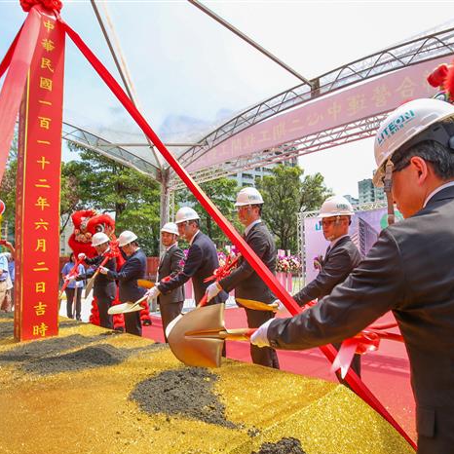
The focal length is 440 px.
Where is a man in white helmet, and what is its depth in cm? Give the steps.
Location: (247, 275)
Edges: (247, 187), (259, 364)
Apparent span = sqrt((259 - 247)**2 + (364 - 187)**2) = 177 px
Physical span ~ 151.7 cm
Depth = focal length * physical span / apparent span = 440 * 151.7 / 177 = 377.1 cm
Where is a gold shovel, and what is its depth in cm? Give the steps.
Location: (202, 336)
Edges: (169, 344), (255, 328)
Apparent span = sqrt((255 - 169)**2 + (344 - 328)**2) = 87 px
Physical span ~ 35.5 cm
Depth = focal length * physical span / apparent span = 440 * 35.5 / 87 = 179.5 cm
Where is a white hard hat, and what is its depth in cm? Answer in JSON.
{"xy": [413, 128], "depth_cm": 141.7}
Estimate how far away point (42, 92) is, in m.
3.52
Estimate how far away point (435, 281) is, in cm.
123.2
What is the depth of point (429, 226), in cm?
126.7
